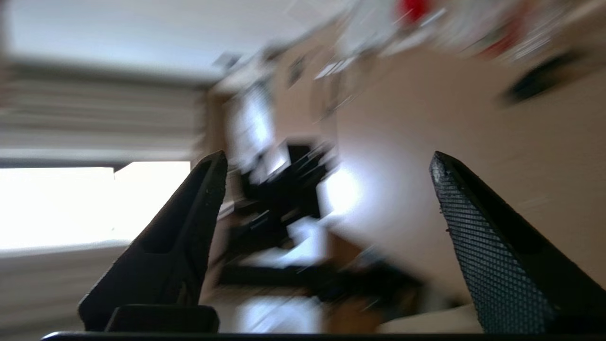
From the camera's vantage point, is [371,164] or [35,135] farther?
[35,135]

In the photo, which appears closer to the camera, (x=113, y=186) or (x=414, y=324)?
(x=414, y=324)

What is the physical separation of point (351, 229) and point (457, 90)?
425 millimetres

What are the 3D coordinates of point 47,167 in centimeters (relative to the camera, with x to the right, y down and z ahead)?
(-174.8, -2.2, 207.6)

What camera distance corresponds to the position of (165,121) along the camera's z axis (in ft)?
7.097

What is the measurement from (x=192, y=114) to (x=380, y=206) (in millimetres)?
1915

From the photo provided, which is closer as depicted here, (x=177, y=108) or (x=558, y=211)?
(x=558, y=211)

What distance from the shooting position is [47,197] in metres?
2.089

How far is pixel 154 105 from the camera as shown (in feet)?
6.968

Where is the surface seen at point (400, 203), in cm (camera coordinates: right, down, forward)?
(18.9, 6.4, 59.8)

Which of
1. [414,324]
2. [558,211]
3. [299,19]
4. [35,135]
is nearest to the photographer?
[558,211]

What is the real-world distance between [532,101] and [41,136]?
2.442m

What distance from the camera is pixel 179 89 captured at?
2163 millimetres

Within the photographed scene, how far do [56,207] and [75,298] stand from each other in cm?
63.5

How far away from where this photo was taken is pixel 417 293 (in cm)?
62.7

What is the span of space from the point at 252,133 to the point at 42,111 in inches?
50.73

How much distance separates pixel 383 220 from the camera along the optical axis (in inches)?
25.55

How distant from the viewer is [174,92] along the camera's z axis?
216.5 cm

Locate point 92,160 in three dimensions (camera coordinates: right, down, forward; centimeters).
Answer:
(-149.4, -7.4, 215.1)

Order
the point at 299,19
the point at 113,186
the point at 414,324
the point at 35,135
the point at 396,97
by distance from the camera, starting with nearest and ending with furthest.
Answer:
1. the point at 414,324
2. the point at 396,97
3. the point at 299,19
4. the point at 35,135
5. the point at 113,186

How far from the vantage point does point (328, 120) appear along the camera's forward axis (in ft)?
2.574

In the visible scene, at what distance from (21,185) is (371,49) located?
2.485 metres

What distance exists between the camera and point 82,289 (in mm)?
2089
